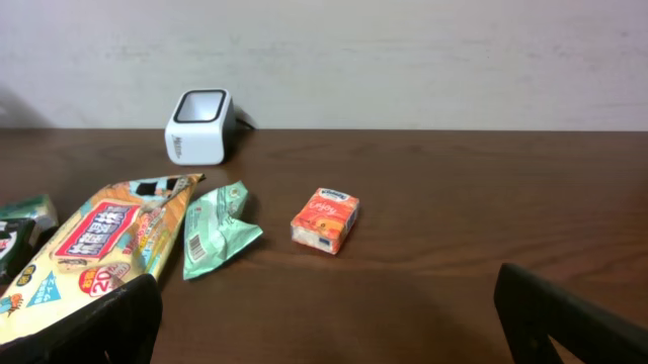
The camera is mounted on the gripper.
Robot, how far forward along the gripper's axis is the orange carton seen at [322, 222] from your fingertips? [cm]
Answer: Approx. 21.2cm.
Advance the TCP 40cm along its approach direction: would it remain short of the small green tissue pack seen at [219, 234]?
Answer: No.
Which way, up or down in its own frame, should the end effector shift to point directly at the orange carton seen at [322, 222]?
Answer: The gripper should go down.
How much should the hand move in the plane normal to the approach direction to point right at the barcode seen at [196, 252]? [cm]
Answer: Move 11.8cm to the left and 11.9cm down.
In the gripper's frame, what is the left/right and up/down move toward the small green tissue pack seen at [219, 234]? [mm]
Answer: Go 97mm to the left and 104mm down.
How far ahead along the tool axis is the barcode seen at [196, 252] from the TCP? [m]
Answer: About 0.181m along the axis.
